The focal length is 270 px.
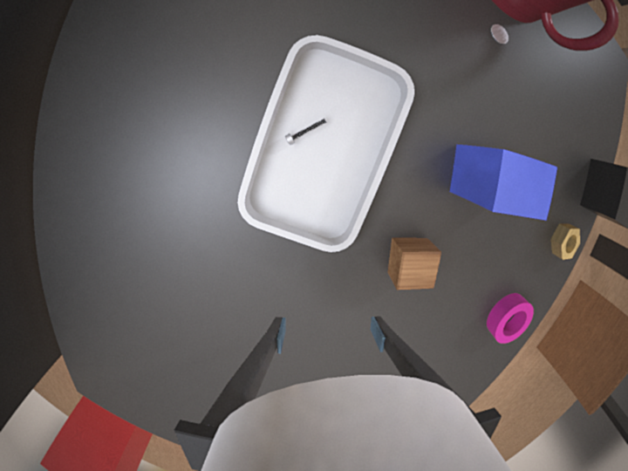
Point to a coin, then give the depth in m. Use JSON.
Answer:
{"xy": [499, 34], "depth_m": 0.133}

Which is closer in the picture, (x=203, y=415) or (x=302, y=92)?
(x=302, y=92)

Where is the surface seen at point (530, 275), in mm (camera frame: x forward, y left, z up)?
(209, -221, -41)

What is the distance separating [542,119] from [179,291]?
357mm

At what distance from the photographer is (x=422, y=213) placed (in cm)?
18.8

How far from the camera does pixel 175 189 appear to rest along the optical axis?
0.182m

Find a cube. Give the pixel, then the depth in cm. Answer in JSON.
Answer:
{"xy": [413, 263], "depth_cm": 17.0}

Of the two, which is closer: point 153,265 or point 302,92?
point 302,92

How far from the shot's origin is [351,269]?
204mm

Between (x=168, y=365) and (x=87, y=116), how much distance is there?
0.271 m

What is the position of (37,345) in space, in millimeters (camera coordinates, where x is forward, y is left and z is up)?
(277, 519, -208)

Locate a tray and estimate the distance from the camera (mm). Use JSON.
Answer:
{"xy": [331, 156], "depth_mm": 172}

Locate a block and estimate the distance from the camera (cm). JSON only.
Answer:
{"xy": [503, 180], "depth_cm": 12.3}

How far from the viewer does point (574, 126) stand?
155 mm

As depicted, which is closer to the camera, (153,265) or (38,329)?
(153,265)

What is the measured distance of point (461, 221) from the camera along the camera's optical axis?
190 millimetres

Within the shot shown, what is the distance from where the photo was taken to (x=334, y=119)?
164 millimetres

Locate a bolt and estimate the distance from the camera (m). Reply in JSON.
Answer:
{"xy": [304, 131], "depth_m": 0.162}

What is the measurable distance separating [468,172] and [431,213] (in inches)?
1.75

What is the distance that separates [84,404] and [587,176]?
8.879ft

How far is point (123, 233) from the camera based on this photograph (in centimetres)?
19.5

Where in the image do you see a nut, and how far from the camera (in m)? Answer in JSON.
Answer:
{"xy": [562, 238], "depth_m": 0.180}

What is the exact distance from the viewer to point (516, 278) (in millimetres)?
209
